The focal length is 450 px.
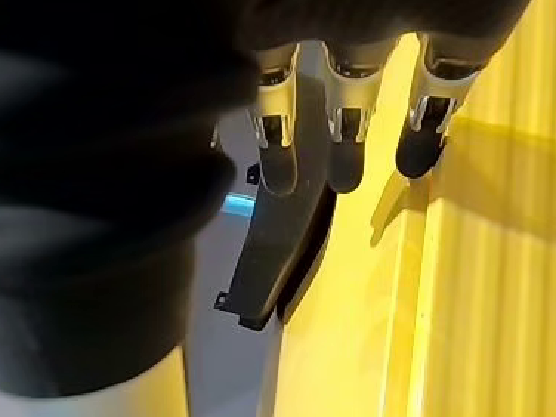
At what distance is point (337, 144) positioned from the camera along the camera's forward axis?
13.2 cm

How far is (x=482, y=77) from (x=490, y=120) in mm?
12

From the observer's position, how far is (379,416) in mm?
112

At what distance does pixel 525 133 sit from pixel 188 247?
10.0 cm

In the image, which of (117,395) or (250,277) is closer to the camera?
(117,395)

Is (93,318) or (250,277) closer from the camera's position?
(93,318)

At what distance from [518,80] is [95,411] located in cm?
13.0

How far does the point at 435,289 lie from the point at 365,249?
2.20 inches

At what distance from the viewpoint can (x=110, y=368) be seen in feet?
0.237

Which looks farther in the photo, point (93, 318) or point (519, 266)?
point (519, 266)

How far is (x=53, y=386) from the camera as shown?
0.072m

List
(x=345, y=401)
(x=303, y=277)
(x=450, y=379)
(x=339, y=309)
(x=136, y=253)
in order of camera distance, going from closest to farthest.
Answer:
(x=136, y=253) → (x=450, y=379) → (x=345, y=401) → (x=339, y=309) → (x=303, y=277)

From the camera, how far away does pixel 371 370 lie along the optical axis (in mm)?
126

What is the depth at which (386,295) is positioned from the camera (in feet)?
0.414

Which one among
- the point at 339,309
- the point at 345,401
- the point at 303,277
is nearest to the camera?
the point at 345,401

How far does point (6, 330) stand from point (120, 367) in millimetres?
17

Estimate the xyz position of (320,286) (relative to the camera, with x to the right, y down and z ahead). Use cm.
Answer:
(2.4, 4.4, 25.1)

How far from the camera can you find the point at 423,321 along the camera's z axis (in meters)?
0.110

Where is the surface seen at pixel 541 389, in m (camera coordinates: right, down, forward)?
(0.067, 0.046, 0.105)

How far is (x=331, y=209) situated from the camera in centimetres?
31.8

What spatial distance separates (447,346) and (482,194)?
0.041 meters

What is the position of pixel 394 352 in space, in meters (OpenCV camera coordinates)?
(0.031, 0.039, 0.115)

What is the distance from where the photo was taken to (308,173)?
31.3cm
